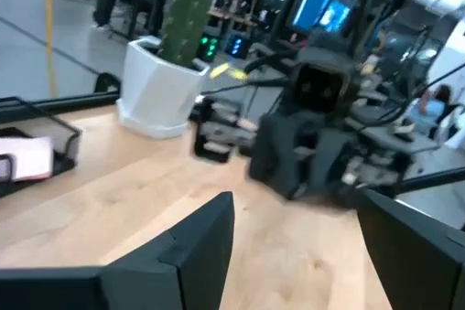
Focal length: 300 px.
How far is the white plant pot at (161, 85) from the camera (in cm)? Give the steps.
Real size: about 12.6 cm
Edges: (123, 76), (193, 105)
Size in the image = sqrt((193 - 123)^2 + (105 - 76)^2) = 76 px
Depth = focal length * real size / size in the image = 300 * 12.6 / 76 = 49.7 cm
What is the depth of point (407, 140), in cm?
108.4
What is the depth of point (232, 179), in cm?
51.3
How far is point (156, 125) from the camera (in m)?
0.520
